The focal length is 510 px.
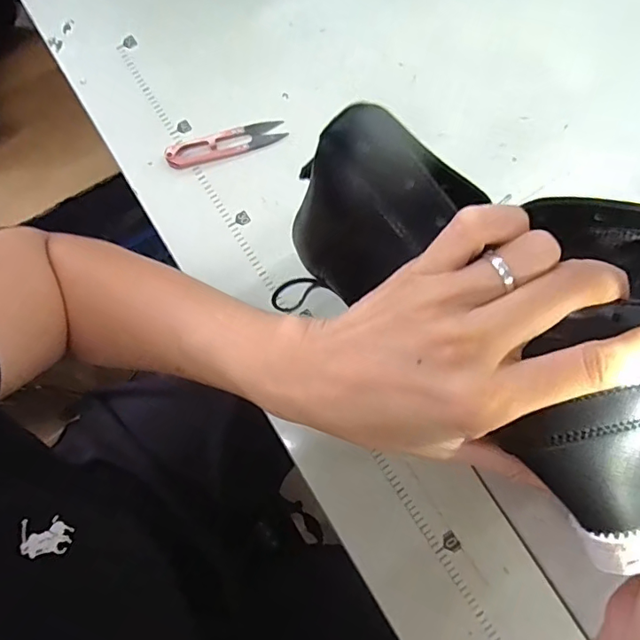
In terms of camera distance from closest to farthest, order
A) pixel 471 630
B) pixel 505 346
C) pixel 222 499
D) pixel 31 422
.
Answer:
pixel 505 346
pixel 471 630
pixel 222 499
pixel 31 422

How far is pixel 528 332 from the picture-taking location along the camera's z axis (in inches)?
7.89

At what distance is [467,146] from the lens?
43.9cm

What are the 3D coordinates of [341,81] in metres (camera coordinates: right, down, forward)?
(0.019, -0.208, 0.444)

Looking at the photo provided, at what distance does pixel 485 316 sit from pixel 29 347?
0.830 feet

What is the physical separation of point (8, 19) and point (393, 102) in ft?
1.454

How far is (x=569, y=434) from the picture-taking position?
0.207 metres

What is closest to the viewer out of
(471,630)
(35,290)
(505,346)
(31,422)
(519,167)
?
(505,346)

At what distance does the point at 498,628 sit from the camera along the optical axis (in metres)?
0.356

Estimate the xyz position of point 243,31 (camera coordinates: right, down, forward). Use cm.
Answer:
(-6.9, -26.1, 46.0)

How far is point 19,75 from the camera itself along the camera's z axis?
586 millimetres

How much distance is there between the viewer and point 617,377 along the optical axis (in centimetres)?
19.2

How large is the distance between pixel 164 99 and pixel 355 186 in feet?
0.970

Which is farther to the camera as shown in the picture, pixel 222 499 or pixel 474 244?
pixel 222 499

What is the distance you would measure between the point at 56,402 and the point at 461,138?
1.747 ft

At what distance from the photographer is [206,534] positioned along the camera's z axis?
0.497 meters

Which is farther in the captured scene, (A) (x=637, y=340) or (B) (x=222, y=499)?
(B) (x=222, y=499)

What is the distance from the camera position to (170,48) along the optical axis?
45.6cm

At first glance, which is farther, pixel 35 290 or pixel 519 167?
pixel 519 167

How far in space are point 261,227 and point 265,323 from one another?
0.188 meters

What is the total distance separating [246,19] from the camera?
463 millimetres

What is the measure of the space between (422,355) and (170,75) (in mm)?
380

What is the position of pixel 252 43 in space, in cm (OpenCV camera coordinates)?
(-6.1, -24.8, 45.7)
